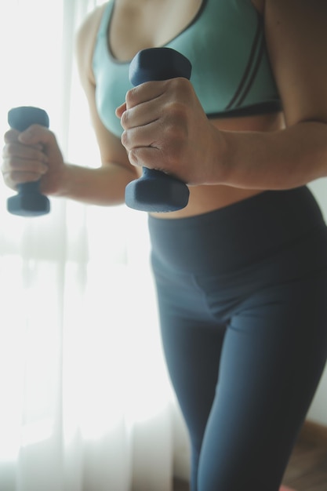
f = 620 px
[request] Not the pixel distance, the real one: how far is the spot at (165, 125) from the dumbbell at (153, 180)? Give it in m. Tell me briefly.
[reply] Best guess: 0.059 m.
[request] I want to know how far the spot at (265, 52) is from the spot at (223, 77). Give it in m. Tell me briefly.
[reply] roughly 0.068 m
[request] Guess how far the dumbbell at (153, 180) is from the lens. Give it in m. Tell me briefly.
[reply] Roughly 0.664 m from the viewpoint.
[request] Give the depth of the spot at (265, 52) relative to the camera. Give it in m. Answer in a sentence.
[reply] The camera is 0.879 m from the spot at (265, 52).
